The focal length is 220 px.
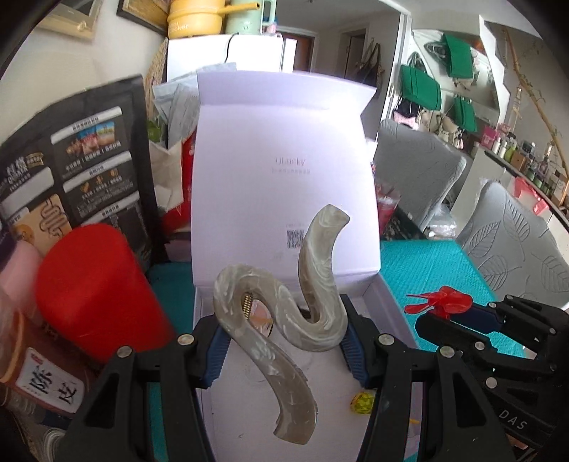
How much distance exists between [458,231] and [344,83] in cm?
175.9

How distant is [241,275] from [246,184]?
0.16 meters

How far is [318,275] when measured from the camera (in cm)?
9.9

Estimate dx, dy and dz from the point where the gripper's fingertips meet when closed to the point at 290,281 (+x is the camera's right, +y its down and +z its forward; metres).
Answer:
(0.008, 0.009, 0.105)

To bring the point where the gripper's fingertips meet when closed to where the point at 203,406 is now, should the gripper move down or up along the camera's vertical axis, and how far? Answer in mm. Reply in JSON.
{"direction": "down", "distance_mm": 112}

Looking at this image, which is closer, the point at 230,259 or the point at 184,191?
the point at 230,259

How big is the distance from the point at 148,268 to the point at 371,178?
32.8 cm

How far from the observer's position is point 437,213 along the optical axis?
4.750 feet

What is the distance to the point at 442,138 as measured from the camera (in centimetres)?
166.9

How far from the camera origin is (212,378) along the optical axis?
6.6cm

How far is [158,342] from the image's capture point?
165 mm

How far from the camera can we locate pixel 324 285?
0.10 meters

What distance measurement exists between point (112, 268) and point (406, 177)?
0.88 metres

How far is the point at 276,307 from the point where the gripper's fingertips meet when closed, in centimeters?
3.8

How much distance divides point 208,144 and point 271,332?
0.23 m

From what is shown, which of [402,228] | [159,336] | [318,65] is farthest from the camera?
[318,65]

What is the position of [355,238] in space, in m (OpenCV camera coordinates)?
(0.086, -0.002, 0.251)

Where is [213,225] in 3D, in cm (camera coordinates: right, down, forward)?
(-7.3, -1.6, 22.0)

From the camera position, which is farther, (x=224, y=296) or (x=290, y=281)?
(x=290, y=281)

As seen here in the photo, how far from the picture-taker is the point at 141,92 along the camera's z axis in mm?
160

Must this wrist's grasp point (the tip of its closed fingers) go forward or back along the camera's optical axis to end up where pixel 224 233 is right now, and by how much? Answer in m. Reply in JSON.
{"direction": "forward", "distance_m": 0.091}

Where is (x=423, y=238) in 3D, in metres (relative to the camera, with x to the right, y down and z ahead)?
(0.331, -0.005, 0.441)

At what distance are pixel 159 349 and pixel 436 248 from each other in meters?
0.48

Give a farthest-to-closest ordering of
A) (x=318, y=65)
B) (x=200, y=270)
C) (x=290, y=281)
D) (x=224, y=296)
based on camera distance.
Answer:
(x=318, y=65) > (x=290, y=281) > (x=200, y=270) > (x=224, y=296)

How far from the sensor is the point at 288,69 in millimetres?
690

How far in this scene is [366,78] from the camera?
5.076ft

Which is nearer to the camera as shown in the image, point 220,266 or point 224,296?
point 224,296
